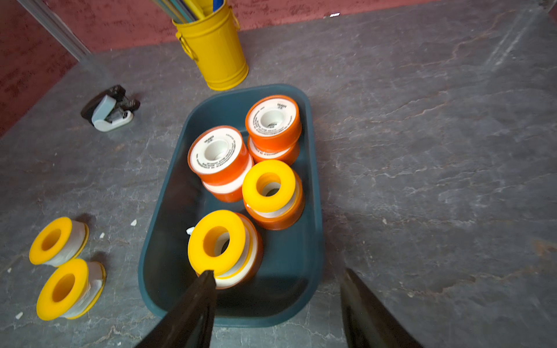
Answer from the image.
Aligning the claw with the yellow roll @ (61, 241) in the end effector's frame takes 282 millimetres left and 103 millimetres down.
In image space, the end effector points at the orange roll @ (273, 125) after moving up.
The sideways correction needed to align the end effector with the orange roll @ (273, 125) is 4 millimetres left.
